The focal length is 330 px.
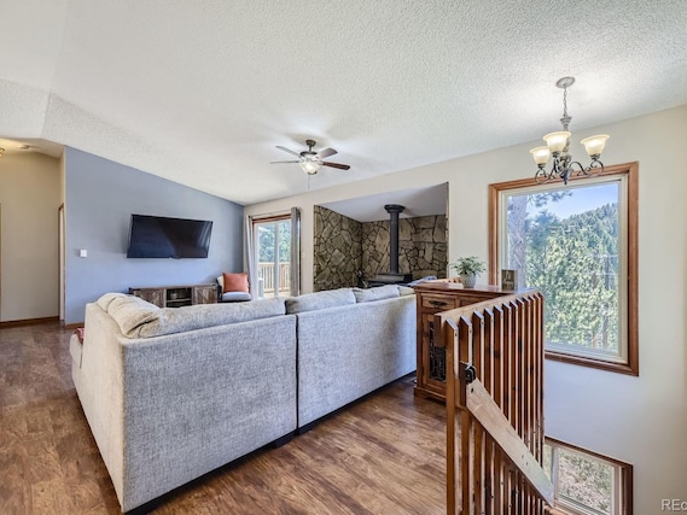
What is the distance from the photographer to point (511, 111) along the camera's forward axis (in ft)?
9.10

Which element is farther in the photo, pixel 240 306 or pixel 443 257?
pixel 443 257

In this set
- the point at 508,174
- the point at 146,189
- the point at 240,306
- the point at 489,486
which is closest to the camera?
the point at 489,486

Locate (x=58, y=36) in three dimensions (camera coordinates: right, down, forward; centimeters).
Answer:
(-236, -183, 282)

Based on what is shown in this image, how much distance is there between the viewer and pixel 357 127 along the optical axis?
11.3ft

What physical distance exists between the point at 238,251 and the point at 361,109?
17.6 ft

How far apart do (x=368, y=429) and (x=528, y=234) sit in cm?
249

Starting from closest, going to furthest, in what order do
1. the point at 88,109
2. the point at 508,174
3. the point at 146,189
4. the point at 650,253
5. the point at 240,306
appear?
the point at 240,306
the point at 650,253
the point at 508,174
the point at 88,109
the point at 146,189

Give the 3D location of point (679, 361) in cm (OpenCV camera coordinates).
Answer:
(256, 79, 245)

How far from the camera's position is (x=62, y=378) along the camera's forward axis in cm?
339

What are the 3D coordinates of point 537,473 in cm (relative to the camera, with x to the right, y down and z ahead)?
(113, 125, 189)

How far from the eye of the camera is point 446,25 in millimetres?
2016

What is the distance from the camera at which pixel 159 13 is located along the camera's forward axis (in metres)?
2.32

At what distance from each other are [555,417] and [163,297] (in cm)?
625

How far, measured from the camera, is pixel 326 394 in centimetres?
243

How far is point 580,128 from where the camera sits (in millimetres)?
2957

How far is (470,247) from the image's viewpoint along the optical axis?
12.1 feet

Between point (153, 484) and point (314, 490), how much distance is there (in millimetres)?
792

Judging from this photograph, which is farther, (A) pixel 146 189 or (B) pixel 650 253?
(A) pixel 146 189

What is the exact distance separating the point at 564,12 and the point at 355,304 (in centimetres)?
226

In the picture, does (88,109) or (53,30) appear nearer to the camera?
(53,30)

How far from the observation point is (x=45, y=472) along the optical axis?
75.7 inches

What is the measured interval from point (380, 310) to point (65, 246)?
5433mm
